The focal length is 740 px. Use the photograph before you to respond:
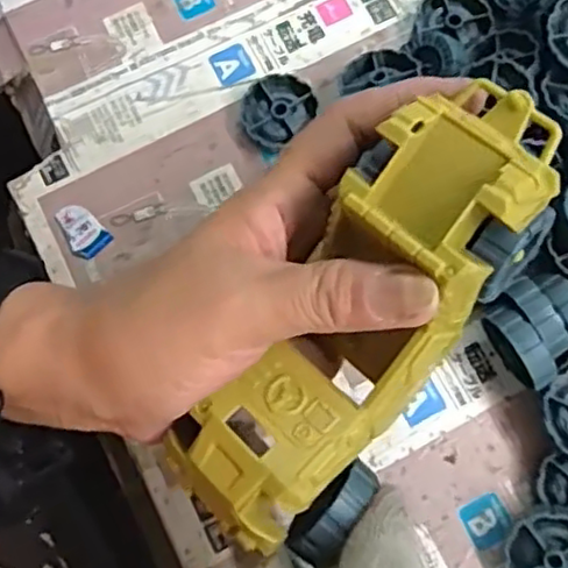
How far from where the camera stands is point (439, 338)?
0.246m

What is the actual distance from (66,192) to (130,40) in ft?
0.293

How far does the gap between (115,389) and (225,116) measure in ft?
0.594

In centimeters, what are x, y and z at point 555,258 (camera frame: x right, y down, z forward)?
(12.0, -1.2, 32.8)

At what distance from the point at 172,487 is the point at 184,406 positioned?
0.381ft

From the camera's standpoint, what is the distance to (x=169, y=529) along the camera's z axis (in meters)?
0.347

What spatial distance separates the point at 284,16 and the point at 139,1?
0.080 metres

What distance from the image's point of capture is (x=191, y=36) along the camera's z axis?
15.15 inches

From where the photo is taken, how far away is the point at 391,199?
239 mm

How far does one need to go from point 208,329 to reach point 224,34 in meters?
0.211

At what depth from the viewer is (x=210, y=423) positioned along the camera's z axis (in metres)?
0.254

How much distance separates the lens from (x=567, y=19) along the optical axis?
0.327m

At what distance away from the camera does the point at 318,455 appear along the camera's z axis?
247 mm

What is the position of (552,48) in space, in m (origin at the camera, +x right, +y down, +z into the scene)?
(0.122, -0.107, 0.327)

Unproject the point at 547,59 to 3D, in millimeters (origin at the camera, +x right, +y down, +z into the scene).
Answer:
(122, -104, 335)

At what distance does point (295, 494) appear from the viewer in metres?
0.244

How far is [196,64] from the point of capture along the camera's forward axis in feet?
1.255
